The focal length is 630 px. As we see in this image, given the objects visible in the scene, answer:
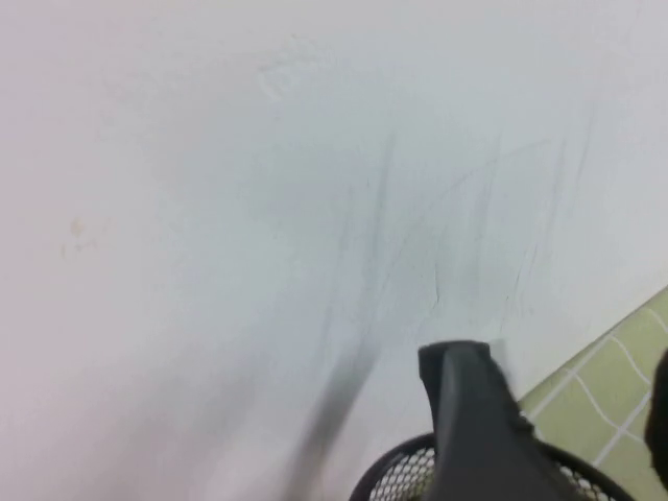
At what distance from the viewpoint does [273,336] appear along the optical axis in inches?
7.41

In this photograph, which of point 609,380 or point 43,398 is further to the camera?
point 609,380

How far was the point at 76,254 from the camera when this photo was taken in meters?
0.138

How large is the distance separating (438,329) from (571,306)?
11.0cm

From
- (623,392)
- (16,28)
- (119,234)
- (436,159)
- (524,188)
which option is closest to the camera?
(16,28)

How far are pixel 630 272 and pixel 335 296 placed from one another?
0.233m

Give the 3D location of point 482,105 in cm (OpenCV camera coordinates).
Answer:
(4.9, -5.2, 20.7)

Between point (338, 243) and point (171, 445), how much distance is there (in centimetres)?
7.5

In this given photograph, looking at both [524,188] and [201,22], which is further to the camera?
[524,188]

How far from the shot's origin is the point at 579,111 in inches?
9.74

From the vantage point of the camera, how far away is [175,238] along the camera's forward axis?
15.2 cm

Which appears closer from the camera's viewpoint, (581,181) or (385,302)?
(385,302)

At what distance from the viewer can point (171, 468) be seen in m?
0.185

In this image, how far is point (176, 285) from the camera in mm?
158

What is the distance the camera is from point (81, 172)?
0.436 ft

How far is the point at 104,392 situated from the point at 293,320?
5.7cm

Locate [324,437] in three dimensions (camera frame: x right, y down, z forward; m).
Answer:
(-0.002, 0.063, 0.228)

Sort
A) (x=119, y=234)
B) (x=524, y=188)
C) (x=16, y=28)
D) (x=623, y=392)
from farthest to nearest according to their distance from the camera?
(x=623, y=392) > (x=524, y=188) > (x=119, y=234) > (x=16, y=28)

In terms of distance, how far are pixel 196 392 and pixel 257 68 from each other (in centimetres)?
9.0

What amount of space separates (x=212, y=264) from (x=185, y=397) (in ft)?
0.134

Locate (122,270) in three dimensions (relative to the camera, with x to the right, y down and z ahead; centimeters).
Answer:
(-4.8, 0.1, 14.7)

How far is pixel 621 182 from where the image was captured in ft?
0.985

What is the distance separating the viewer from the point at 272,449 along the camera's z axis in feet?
0.694
